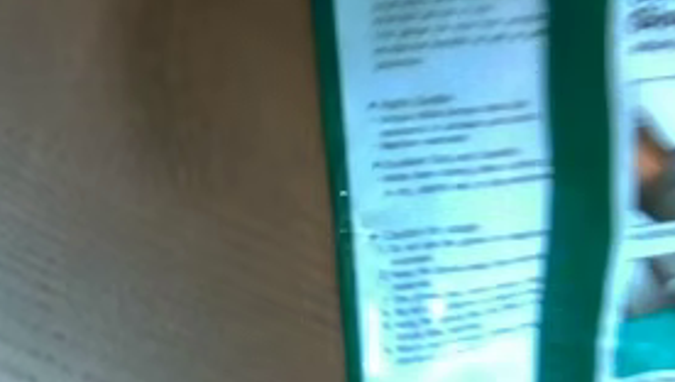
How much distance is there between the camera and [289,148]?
210 mm

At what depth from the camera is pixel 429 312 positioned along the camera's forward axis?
225 mm

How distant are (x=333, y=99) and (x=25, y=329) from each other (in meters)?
0.100

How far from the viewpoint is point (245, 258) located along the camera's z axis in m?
0.212

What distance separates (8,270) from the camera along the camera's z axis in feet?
0.633

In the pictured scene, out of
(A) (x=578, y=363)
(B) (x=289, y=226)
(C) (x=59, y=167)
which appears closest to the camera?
(C) (x=59, y=167)

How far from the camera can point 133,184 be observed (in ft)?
0.654

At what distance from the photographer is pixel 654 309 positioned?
0.247 meters

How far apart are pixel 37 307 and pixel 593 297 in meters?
0.157

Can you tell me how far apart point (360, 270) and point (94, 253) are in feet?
0.234

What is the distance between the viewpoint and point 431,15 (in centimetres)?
20.7

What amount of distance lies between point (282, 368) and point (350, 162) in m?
0.061

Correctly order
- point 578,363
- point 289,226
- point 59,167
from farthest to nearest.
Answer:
point 578,363 → point 289,226 → point 59,167

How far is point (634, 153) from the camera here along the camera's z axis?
236 millimetres

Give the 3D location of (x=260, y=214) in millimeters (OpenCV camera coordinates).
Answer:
(-21, 6, 211)

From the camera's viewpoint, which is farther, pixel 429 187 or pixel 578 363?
pixel 578 363

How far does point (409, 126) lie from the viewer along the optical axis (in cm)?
20.9

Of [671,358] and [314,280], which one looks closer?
[314,280]

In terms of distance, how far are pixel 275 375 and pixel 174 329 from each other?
0.106ft

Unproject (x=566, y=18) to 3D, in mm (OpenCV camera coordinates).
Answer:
(59, -45, 222)

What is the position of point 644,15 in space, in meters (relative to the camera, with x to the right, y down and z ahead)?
(0.081, -0.046, 0.230)

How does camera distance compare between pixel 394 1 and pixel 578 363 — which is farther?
pixel 578 363

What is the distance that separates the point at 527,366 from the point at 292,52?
11.4 cm
